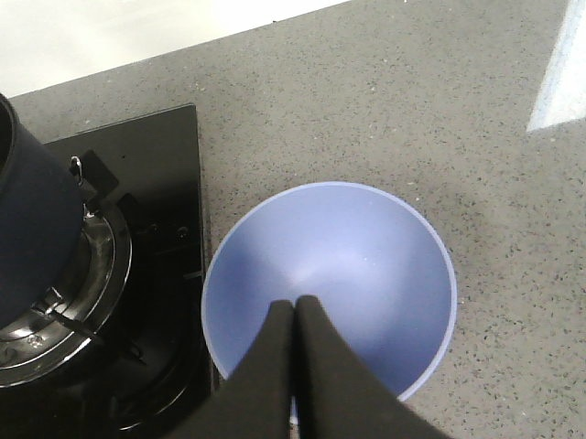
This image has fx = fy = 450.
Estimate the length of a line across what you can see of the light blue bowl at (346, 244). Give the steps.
Physical size: about 15.0 cm
Opposite edges: (208, 270), (456, 302)
Size in pixels = sqrt((456 - 208)^2 + (302 - 270)^2) = 250 px
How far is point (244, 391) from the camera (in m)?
0.073
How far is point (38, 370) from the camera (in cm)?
34.0
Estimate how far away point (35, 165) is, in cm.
29.5
